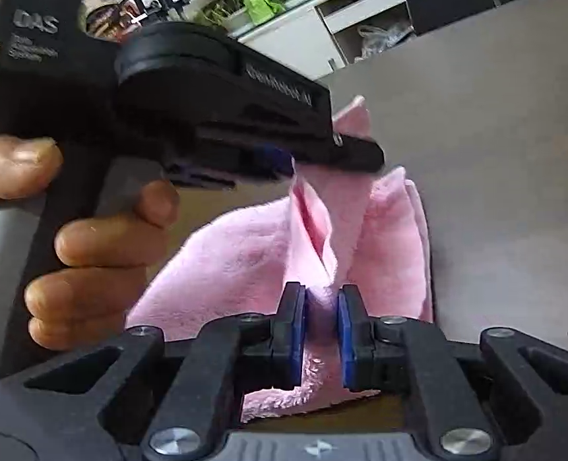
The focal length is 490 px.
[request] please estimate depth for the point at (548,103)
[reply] 27.4 centimetres
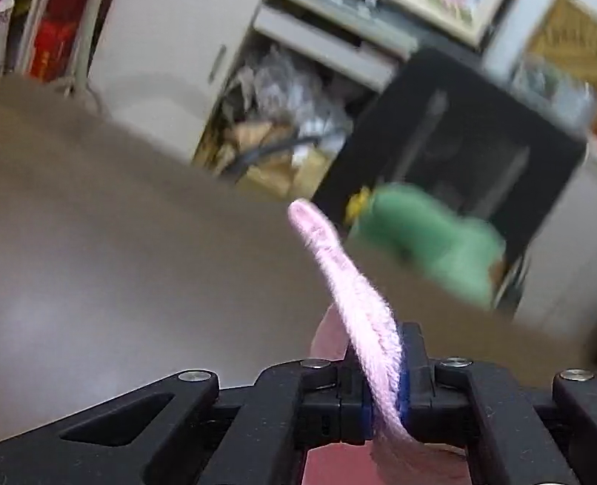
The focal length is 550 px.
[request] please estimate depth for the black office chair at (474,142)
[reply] 108.5 centimetres
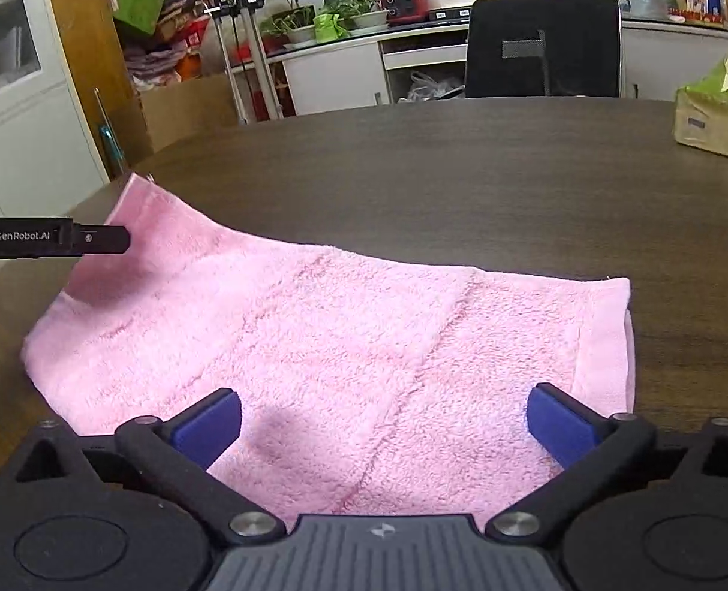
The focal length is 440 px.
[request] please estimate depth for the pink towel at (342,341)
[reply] 20.6 centimetres
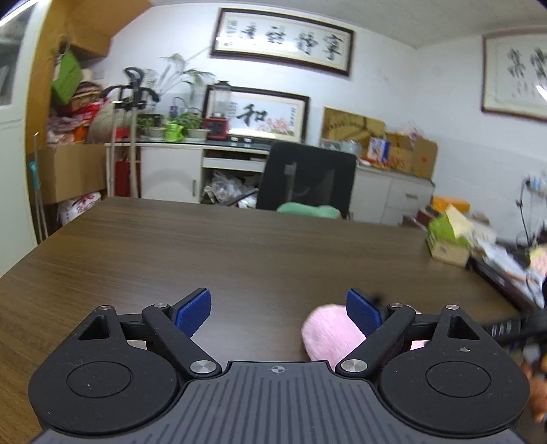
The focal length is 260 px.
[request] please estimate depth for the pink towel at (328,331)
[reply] 22.2 centimetres
